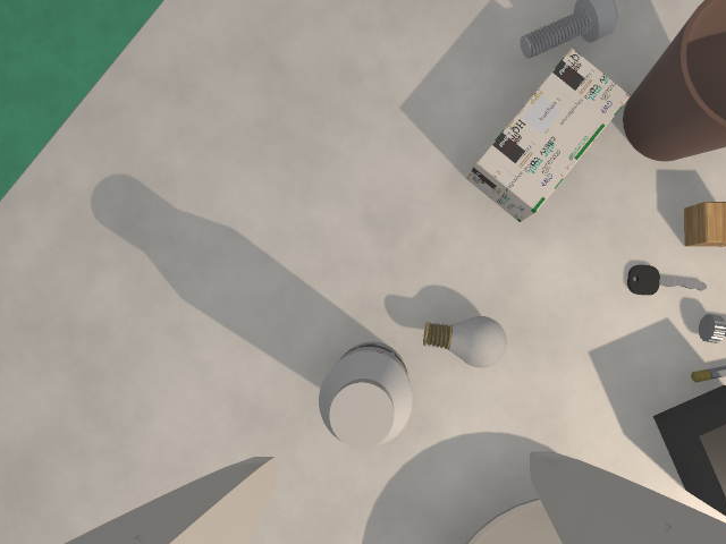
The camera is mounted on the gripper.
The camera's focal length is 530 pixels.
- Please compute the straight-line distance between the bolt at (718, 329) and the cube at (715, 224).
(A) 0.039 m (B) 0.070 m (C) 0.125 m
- B
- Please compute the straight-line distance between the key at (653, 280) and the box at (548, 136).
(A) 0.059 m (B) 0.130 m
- B
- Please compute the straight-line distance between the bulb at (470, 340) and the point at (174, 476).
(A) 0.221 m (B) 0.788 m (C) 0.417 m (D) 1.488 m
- A
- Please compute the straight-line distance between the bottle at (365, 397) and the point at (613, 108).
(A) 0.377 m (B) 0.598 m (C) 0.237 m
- C
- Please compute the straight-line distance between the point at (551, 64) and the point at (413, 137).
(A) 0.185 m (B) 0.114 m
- B
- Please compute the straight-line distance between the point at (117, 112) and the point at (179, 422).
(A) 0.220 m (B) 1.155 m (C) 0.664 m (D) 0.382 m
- A
